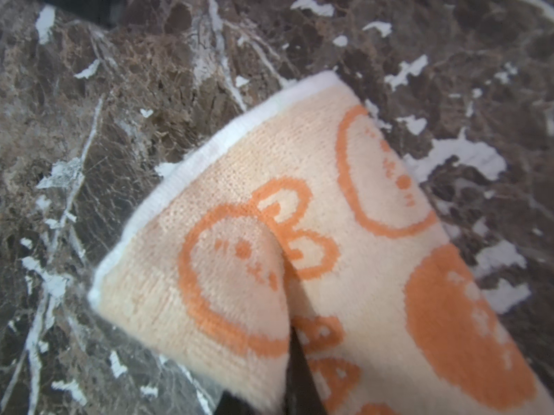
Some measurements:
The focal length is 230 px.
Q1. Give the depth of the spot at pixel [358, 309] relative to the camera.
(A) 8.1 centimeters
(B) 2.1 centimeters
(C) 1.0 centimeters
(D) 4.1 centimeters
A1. A

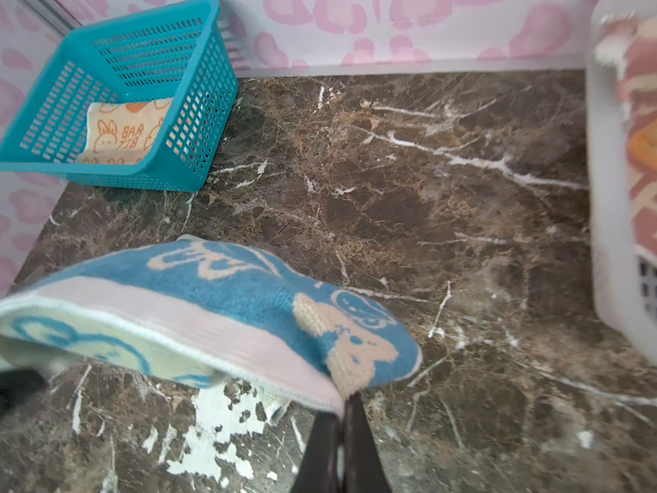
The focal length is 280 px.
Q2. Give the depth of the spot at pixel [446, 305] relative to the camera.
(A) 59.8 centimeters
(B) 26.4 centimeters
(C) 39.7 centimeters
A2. B

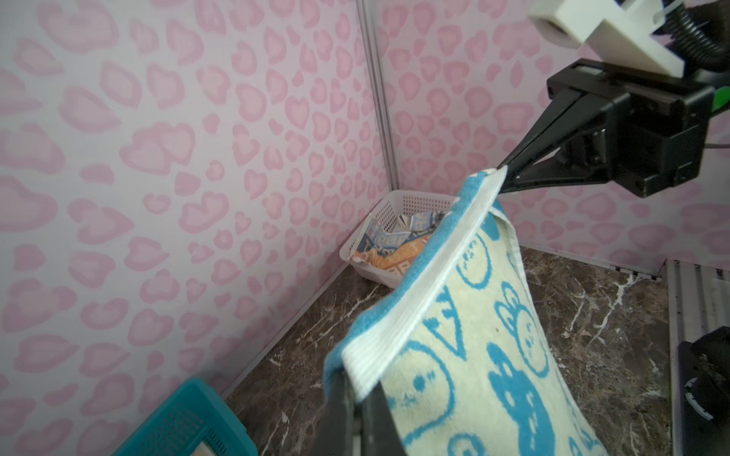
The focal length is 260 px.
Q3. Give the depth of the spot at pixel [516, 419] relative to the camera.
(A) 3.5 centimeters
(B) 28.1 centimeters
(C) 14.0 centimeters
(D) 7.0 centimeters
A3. C

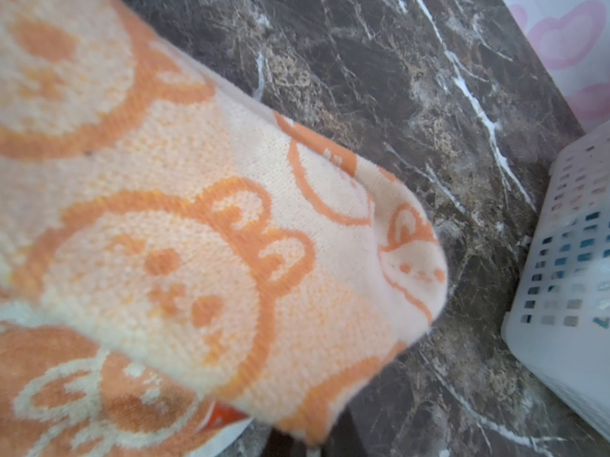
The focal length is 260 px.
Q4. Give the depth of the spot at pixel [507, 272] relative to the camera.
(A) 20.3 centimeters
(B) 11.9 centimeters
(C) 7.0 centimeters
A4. A

